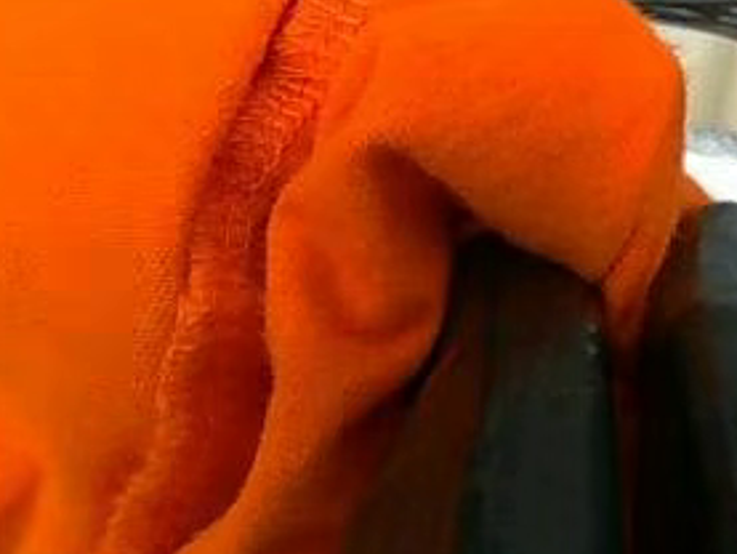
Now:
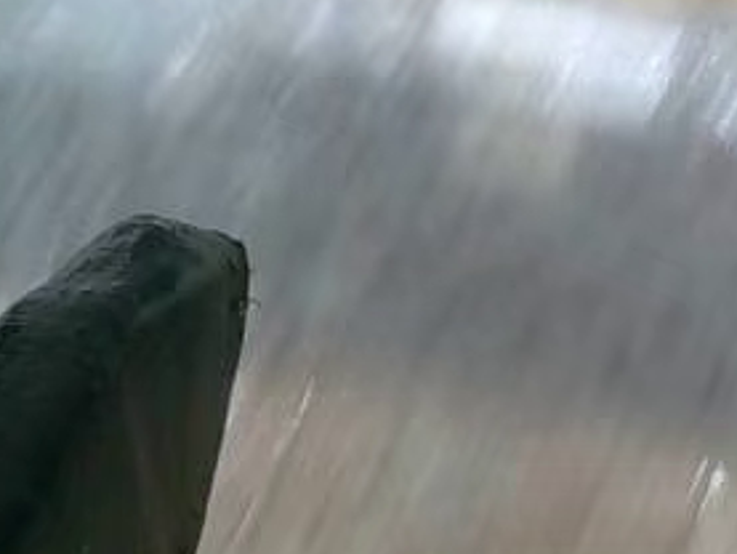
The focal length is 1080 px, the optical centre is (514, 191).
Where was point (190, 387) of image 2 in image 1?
on the gripper
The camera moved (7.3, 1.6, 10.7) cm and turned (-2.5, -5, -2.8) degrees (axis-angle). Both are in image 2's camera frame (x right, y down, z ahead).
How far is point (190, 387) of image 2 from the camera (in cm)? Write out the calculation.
Same point in image 1: it moves with the camera, so can't triangulate
Estimated depth: about 8.7 cm
